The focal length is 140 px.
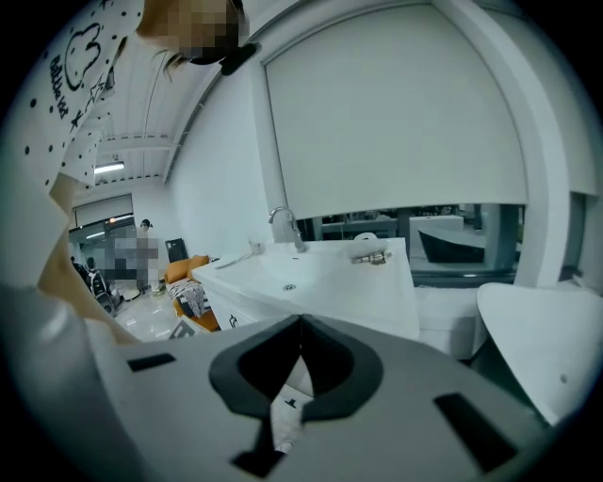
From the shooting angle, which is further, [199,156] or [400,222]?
[199,156]

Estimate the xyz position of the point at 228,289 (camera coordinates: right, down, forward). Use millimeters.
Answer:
(-244, 154, 414)

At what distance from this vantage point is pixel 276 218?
3.167 ft

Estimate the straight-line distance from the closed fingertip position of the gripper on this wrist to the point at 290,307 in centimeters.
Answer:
19.5

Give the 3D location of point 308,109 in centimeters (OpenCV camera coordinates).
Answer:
(2.8, -85.7, 72.3)

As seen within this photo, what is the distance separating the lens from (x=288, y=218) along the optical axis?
42.09 inches

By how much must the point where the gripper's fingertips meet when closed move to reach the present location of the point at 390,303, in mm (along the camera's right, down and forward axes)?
(176, 68, 135)

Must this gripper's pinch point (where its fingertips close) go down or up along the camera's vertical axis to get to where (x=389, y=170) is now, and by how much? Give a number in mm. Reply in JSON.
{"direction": "up", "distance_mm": 411}

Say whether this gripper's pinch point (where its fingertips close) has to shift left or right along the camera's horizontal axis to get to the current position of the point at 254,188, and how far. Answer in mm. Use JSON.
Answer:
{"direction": "left", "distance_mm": 336}

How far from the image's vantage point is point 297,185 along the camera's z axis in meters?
0.93

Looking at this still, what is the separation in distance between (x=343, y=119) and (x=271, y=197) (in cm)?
65.5

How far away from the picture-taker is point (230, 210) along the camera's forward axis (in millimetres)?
1154

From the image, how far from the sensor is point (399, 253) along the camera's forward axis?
466 millimetres

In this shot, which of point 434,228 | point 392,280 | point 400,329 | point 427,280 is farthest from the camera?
point 434,228

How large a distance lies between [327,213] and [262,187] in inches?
17.95

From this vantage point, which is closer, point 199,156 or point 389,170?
point 389,170

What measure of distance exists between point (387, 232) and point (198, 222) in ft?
7.54

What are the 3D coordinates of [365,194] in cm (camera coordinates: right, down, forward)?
(32.8, -25.6, 71.2)

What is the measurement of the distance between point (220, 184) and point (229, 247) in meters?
0.60

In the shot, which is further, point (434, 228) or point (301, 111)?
point (434, 228)

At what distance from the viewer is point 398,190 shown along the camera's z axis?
2.016ft

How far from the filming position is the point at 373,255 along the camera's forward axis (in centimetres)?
47.2

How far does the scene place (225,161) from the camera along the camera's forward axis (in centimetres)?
104.4

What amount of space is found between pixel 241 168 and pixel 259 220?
0.44m

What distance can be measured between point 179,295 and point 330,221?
1544mm

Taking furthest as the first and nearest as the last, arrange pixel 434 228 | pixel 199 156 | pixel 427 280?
pixel 199 156 → pixel 434 228 → pixel 427 280

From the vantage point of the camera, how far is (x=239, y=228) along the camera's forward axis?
44.59 inches
